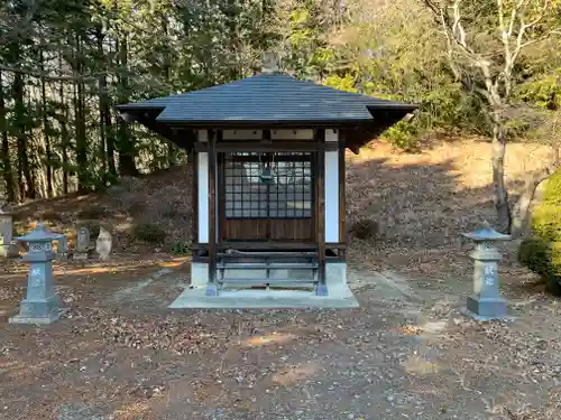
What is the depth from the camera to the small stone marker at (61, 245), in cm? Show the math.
Edges: (63, 234), (61, 259)
Real size across the line of sight ≈ 34.4 cm
Apparent size = √((63 - 61)² + (259 - 234)²) = 25 px
Focal length ≈ 460 px
Distance = focal length · real size / apparent size = 460 · 34.4 / 25 = 633.0 cm
